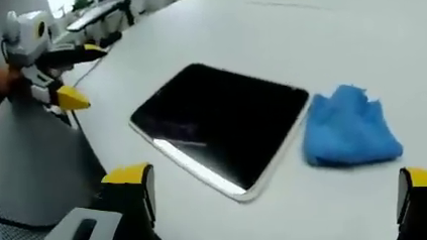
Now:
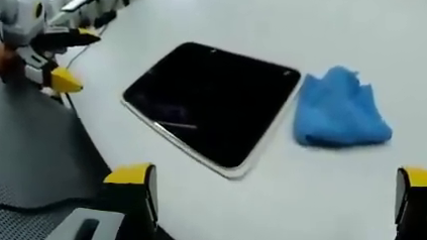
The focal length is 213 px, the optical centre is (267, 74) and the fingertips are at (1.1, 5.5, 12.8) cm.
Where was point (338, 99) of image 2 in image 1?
[347, 118]
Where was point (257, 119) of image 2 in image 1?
[267, 141]
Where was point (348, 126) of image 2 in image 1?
[358, 145]
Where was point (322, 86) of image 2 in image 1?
[330, 105]
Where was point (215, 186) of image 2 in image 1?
[225, 208]
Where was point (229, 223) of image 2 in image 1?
out of view
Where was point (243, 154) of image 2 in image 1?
[254, 177]
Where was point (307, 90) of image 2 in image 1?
[316, 109]
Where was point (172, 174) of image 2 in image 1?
[181, 197]
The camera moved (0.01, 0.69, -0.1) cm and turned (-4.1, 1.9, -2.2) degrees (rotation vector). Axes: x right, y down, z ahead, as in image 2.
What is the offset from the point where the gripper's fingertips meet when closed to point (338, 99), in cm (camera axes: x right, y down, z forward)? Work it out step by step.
In image 1: (347, 118)
Lens distortion: small
Without the rotation = (347, 118) rotated by (4.1, -1.9, 2.2) degrees = (337, 105)
Parallax in y = 105 - 99 = 6 px, too small to triangulate
Depth ≈ 20.7 cm
Right of the camera ≈ 7.3 cm
Down from the camera ≈ 2.6 cm
From the fingertips = (right, down, depth) - fingertips = (7.3, 2.6, 20.7) - (1.1, 5.5, 12.8) = (6.2, -2.9, 7.9) cm
Is that point where the fingertips would close? no
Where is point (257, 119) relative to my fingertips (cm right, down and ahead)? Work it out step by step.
In image 1: (267, 141)
Lens distortion: small
Without the rotation = (267, 141) rotated by (4.1, -1.9, 2.2) degrees = (258, 124)
Parallax in y = 124 - 119 = 5 px, too small to triangulate
Depth ≈ 22.2 cm
Right of the camera = (x - centre x) × depth / focal length = (257 - 267) × 22.2 / 213 = -1.0 cm
Down from the camera = (y - centre y) × depth / focal length = (119 - 74) × 22.2 / 213 = 4.7 cm
From the fingertips = (right, down, depth) - fingertips = (-1.0, 4.7, 22.2) - (1.1, 5.5, 12.8) = (-2.1, -0.8, 9.4) cm
Is that point where the fingertips would close? no
